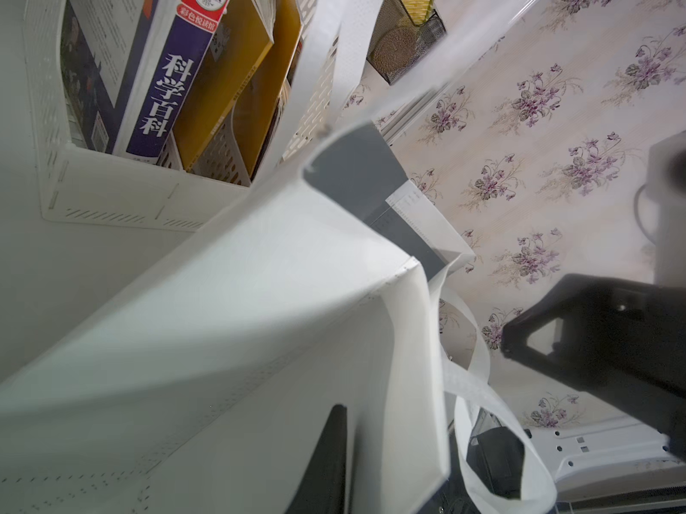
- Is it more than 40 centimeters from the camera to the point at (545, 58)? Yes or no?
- yes
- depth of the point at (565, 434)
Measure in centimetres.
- 39.3 centimeters
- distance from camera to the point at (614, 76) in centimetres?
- 62.5 centimeters
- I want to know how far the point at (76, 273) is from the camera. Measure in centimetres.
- 27.2 centimeters
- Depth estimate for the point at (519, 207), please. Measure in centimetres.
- 73.9 centimeters
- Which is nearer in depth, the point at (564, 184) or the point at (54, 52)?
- the point at (54, 52)
